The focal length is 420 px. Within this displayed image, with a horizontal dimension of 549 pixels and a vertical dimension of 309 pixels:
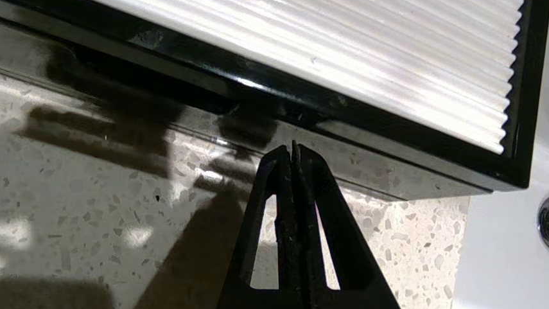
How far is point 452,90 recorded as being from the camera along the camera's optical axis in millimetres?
123

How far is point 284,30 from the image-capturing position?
108 mm

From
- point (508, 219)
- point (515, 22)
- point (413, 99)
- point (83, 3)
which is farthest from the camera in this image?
point (508, 219)

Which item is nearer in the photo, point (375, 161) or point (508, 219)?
point (375, 161)

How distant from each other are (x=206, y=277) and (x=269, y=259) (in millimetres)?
25

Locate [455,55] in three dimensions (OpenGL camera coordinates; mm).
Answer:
(53, 29, -126)

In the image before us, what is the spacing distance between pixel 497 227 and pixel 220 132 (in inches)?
13.33

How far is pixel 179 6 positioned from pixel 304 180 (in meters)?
0.055

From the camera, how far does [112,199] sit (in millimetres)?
149

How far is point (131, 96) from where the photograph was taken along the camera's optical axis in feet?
0.439

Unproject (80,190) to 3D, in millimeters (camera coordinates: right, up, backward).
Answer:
(-69, -13, -146)

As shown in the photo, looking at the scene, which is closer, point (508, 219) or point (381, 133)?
point (381, 133)

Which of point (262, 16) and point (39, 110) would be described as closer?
point (262, 16)

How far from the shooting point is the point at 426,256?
0.189m

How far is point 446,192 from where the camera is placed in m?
0.146

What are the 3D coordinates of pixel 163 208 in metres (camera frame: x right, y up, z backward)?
(-0.042, -0.020, -0.154)

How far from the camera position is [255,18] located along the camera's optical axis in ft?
0.348

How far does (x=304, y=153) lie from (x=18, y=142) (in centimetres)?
9.9

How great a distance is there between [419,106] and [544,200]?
1.241 feet

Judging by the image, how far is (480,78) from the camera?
128 millimetres

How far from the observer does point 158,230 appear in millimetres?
152

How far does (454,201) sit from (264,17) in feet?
0.460

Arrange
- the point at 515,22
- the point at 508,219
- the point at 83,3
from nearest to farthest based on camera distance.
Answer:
the point at 83,3 → the point at 515,22 → the point at 508,219
